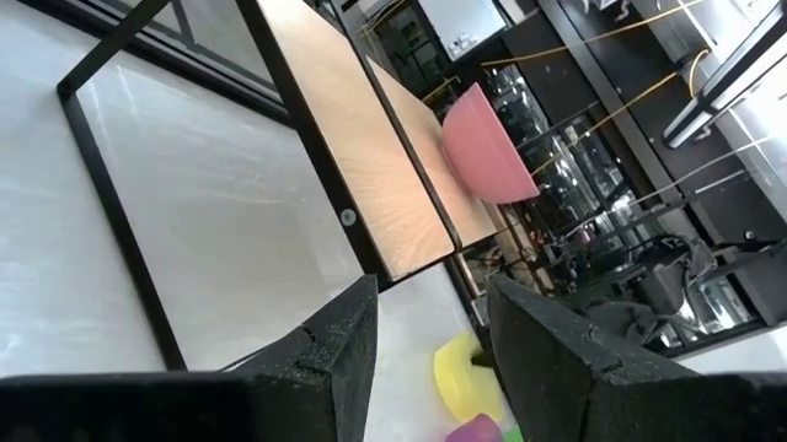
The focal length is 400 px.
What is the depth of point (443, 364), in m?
0.518
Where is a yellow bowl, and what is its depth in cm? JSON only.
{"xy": [469, 387], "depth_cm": 50.5}
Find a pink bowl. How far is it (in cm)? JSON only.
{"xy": [487, 166], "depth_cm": 41.4}
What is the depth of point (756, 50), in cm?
212.5
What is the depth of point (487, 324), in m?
0.731
